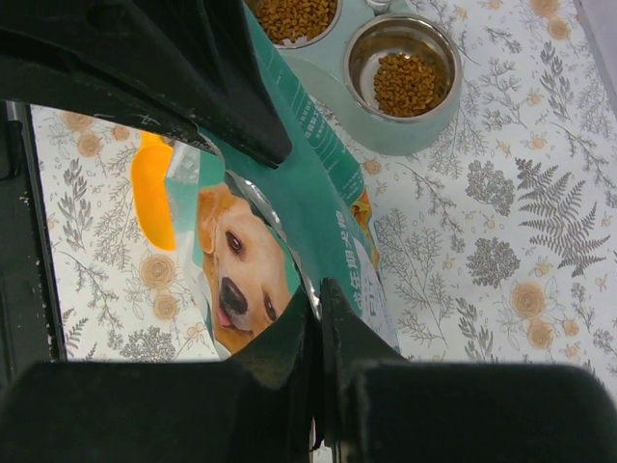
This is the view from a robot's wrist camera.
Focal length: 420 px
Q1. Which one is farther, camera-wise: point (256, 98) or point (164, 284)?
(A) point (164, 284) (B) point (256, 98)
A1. A

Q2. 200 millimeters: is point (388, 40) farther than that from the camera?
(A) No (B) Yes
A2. B

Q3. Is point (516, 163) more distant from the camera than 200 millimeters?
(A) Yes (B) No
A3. A

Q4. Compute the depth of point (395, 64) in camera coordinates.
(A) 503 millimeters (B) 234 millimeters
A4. A

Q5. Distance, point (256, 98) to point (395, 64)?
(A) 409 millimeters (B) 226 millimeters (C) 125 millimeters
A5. A

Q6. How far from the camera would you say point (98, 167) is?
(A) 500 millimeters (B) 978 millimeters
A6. A

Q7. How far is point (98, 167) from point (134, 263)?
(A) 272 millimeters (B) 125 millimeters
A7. B

